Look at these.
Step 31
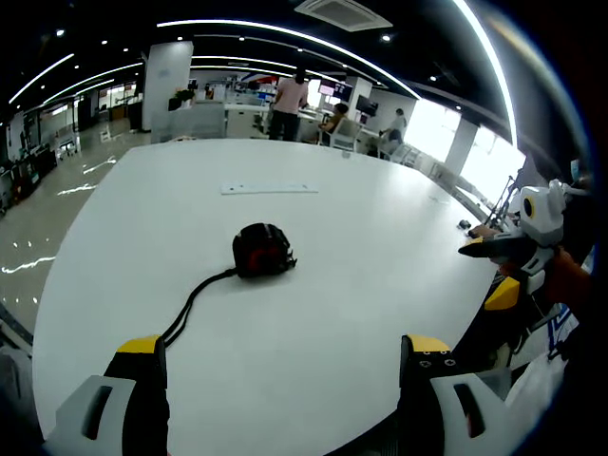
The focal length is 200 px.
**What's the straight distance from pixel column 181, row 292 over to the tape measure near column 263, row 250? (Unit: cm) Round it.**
14 cm

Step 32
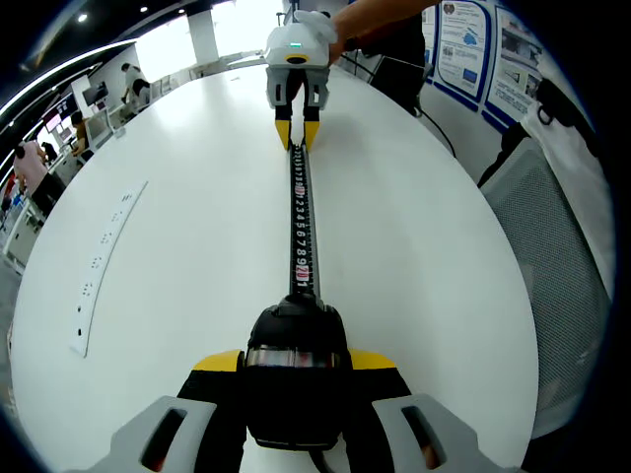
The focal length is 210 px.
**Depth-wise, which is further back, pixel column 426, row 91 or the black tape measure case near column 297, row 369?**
pixel column 426, row 91

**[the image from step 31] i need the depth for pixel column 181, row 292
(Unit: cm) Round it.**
27 cm

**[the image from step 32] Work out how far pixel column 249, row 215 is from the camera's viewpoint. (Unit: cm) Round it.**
22 cm

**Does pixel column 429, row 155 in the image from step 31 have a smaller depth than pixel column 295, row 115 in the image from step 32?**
nope

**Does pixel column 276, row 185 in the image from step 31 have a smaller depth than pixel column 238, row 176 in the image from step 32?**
nope

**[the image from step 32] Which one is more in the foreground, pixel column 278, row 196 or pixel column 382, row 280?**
pixel column 382, row 280

